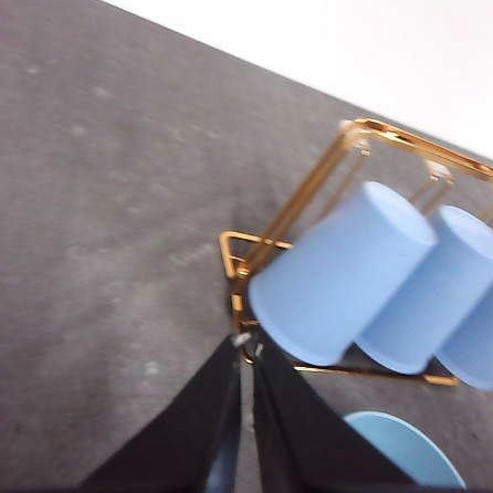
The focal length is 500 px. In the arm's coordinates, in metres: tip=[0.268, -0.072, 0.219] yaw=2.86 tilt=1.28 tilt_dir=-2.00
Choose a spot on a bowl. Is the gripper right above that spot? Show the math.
Bowl: at (405, 453)
Going straight down, the gripper lands: below the image
Gap right in the image ≈ 0.185 m
Gap up in the image ≈ 0.084 m
Image right, in the arm's axes = (cos(yaw), sin(yaw)) = (cos(2.86), sin(2.86)) = (-0.961, 0.278)
Image up, in the arm's axes = (-sin(yaw), cos(yaw)) = (-0.278, -0.961)
Move = gap right * image right + gap up * image up = 0.185 * (-0.961, 0.278) + 0.084 * (-0.278, -0.961) = (-0.201, -0.029) m
New position = tip + move = (0.268, -0.072) + (-0.201, -0.029) = (0.067, -0.101) m
Distance to move = sqrt((-0.201)^2 + (-0.029)^2) = 0.203 m
Lined up (within 0.02 m)? 0.203 >= 0.02, so no
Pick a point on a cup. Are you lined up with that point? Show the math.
Cup: at (341, 275)
Going straight down, the gripper lands: below the image
Gap right in the image ≈ 0.102 m
Gap up in the image ≈ 0.144 m
Image right, in the arm's axes = (cos(yaw), sin(yaw)) = (cos(2.86), sin(2.86)) = (-0.961, 0.278)
Image up, in the arm's axes = (-sin(yaw), cos(yaw)) = (-0.278, -0.961)
Move = gap right * image right + gap up * image up = 0.102 * (-0.961, 0.278) + 0.144 * (-0.278, -0.961) = (-0.138, -0.110) m
New position = tip + move = (0.268, -0.072) + (-0.138, -0.110) = (0.130, -0.182) m
Distance to move = sqrt((-0.138)^2 + (-0.110)^2) = 0.176 m
Lined up (within 0.02 m)? 0.176 >= 0.02, so no
